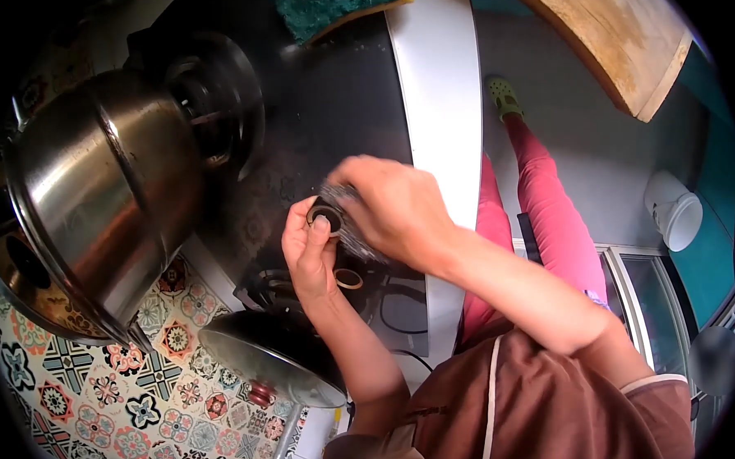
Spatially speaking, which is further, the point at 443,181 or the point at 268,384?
the point at 268,384

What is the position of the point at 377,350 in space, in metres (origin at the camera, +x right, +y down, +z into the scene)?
(0.013, 0.161, 0.309)

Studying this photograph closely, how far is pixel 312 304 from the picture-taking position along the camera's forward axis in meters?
0.29

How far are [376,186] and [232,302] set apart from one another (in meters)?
0.55

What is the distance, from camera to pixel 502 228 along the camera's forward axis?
0.57 m

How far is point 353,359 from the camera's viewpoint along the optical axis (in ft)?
1.00

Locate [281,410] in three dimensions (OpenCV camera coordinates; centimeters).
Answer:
(-30.2, 62.5, 68.1)

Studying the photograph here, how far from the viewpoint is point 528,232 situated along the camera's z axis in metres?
0.39

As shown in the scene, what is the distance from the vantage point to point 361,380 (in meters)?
0.30

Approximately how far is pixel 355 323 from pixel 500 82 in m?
0.89

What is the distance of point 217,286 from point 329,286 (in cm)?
39.9

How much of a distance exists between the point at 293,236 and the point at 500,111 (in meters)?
0.83

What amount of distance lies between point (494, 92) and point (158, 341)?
1.16 meters

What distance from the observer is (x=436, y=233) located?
0.19 metres

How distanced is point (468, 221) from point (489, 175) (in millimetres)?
623

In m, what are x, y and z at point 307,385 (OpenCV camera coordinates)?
(-0.185, 0.472, 0.651)

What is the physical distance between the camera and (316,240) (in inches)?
10.14

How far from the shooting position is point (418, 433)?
16.5cm

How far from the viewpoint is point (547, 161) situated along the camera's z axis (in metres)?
0.51
